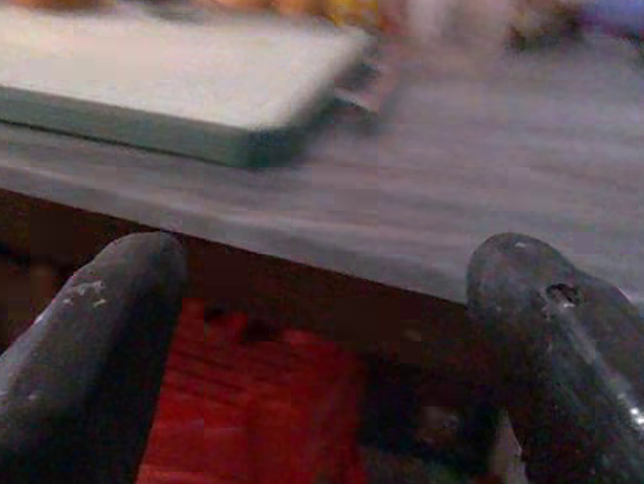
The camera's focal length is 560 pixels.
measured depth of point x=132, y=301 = 7.1 cm
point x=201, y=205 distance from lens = 23.5 cm
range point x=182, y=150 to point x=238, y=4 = 26.6 cm
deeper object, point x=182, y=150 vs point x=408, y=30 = point x=408, y=30
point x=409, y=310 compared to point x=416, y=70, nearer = point x=409, y=310
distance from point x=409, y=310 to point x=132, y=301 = 16.9 cm
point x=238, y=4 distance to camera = 48.2 cm
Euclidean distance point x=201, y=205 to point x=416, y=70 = 25.4 cm
